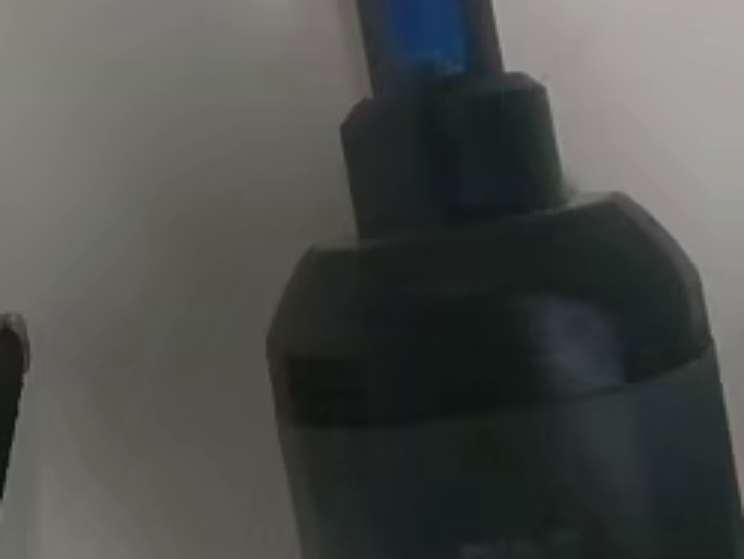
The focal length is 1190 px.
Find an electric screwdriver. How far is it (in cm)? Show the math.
Position in the image: (536, 536)
Opposite edges: (289, 476), (721, 399)
Span in the image = √((721 - 289)² + (476 - 399)²) = 439 px
Actual span ≈ 3.1 cm
Depth = focal length × actual span / span in the image = 1190 × 3.1 / 439 = 8.4 cm
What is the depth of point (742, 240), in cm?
10.0
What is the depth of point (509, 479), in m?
0.078
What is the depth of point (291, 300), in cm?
8.7
